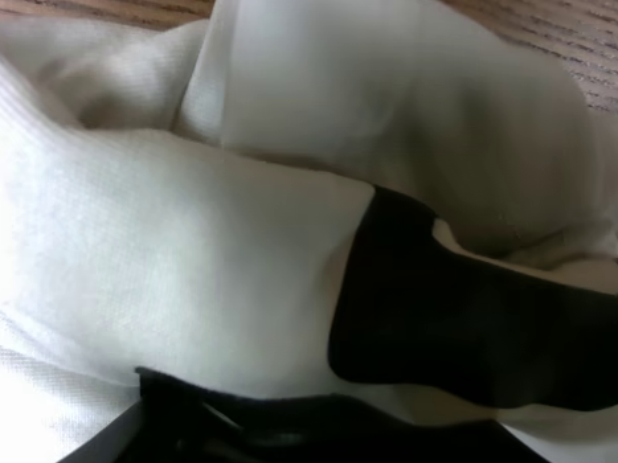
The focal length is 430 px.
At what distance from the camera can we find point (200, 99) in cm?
6.0

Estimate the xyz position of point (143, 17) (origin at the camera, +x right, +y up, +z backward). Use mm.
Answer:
(-30, 38, -76)

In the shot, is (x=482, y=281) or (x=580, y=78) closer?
(x=482, y=281)

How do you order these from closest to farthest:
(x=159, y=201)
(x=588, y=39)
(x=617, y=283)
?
(x=159, y=201), (x=617, y=283), (x=588, y=39)

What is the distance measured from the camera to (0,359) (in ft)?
0.213

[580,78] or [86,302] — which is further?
[580,78]

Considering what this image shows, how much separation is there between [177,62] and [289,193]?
0.028 metres

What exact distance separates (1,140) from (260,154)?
0.100 feet

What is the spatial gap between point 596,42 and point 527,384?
0.278ft

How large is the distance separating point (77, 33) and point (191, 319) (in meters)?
0.045

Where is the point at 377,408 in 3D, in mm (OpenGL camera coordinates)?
(10, -25, -61)

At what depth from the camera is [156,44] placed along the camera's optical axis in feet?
0.205

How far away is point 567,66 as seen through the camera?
101 mm

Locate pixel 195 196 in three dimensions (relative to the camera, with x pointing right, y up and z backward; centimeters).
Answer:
(-1.3, 0.4, -4.7)

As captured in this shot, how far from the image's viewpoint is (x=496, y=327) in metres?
0.062

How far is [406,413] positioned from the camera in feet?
0.205

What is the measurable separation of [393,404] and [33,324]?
5.0 cm

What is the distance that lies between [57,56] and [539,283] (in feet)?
0.251

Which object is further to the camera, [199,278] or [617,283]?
[617,283]

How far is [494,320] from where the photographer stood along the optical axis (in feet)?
0.201

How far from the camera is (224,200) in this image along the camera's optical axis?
0.159 feet

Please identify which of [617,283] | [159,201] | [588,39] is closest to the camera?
[159,201]

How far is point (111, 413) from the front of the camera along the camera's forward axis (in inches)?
2.72
